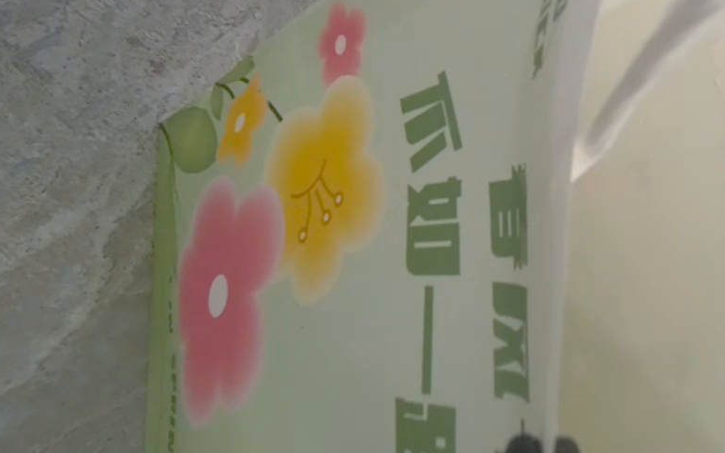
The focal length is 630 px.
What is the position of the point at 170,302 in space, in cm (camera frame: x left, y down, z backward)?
(6.7, 2.4, -27.7)

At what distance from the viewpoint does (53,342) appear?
11.46 inches

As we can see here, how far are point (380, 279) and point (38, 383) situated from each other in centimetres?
19.3

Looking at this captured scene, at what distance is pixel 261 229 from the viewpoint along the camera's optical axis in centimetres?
19.8

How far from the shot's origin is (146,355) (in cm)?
30.6

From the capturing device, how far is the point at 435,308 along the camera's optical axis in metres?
0.118

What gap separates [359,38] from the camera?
158 mm

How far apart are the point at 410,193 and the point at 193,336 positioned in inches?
5.42

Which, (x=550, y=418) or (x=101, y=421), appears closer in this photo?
(x=550, y=418)

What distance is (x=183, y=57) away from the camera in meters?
0.327

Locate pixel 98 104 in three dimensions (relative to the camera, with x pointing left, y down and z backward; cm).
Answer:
(10.6, -5.1, -30.6)

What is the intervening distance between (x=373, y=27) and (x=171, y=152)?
0.542 feet

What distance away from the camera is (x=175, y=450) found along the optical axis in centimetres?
25.7

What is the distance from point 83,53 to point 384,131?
0.209 m

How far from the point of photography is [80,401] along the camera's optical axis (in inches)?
11.56

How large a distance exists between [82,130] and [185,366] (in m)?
0.110

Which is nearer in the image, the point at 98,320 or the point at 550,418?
the point at 550,418

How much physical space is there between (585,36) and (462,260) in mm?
43

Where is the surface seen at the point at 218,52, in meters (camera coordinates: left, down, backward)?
(0.067, -0.082, -0.336)

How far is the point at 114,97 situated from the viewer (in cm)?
31.0
